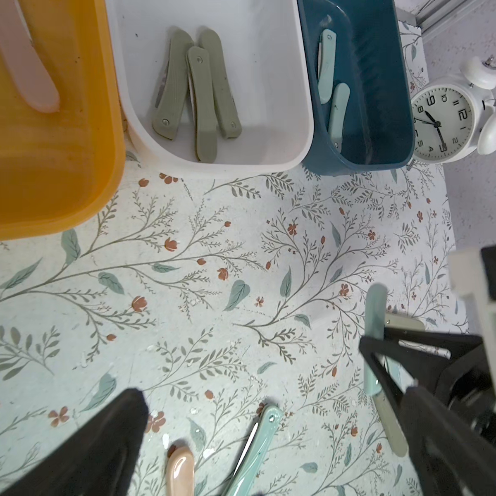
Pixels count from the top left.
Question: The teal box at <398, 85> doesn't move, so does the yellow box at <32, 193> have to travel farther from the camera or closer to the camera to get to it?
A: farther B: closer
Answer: A

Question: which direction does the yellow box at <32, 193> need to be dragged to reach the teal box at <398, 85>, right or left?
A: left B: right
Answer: B

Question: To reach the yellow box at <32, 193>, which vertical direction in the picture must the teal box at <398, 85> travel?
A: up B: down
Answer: B

